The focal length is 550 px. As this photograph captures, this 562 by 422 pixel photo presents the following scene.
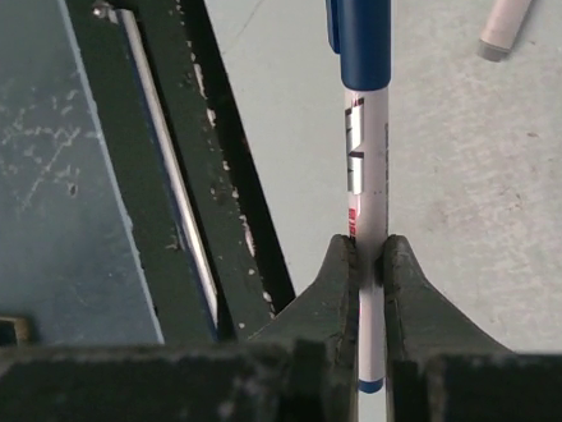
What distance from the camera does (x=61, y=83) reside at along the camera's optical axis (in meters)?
0.454

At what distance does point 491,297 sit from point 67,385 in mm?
219

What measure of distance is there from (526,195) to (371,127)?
0.119 metres

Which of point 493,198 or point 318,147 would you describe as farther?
point 318,147

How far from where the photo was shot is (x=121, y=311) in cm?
45.4

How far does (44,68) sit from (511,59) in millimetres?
391

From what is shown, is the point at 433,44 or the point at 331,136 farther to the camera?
the point at 331,136

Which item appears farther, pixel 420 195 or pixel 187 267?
pixel 187 267

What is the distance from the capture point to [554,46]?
0.618ft

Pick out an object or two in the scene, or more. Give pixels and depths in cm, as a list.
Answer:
- black base rail [175, 128]: 36.5 cm

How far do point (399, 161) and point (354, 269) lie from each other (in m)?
0.138

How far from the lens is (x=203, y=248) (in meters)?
0.368

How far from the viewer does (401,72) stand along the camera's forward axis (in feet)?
0.784

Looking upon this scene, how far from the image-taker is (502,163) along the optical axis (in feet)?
0.698

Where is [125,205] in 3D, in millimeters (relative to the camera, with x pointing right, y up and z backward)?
(-108, 5, -419)

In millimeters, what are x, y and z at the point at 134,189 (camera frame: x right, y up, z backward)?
(-100, 15, -407)

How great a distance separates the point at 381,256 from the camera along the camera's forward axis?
136mm

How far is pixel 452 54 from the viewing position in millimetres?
219
